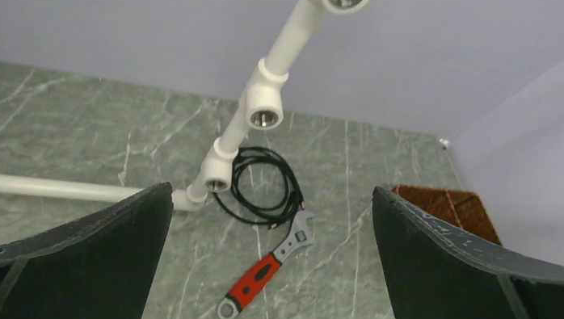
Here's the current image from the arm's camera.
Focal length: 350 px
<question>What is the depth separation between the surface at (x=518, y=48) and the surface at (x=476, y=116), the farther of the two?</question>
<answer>205 millimeters.</answer>
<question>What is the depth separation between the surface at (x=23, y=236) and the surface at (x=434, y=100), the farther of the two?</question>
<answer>393 millimeters.</answer>
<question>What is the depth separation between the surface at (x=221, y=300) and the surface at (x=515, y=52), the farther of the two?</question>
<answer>221 millimeters.</answer>
